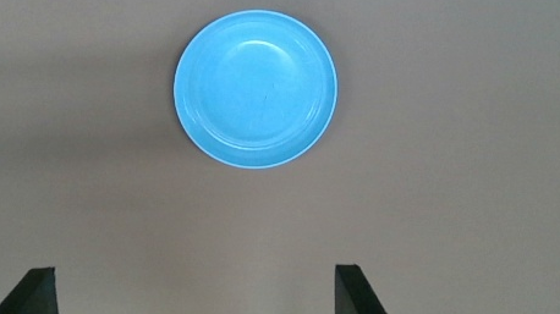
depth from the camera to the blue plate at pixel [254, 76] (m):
0.59
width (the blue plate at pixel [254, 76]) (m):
0.20
